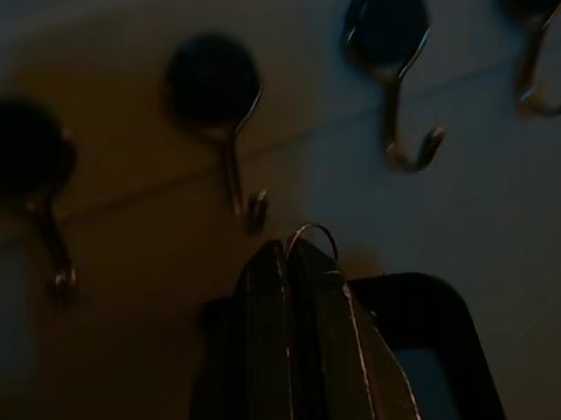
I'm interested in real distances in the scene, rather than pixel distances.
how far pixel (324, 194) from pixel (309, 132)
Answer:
14mm
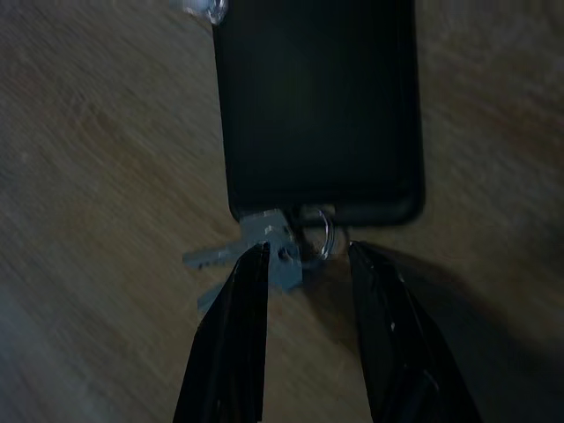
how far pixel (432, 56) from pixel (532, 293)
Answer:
67mm
